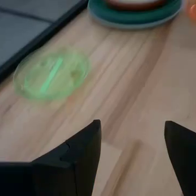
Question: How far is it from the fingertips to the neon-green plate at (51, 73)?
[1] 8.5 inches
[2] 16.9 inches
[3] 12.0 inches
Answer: 3

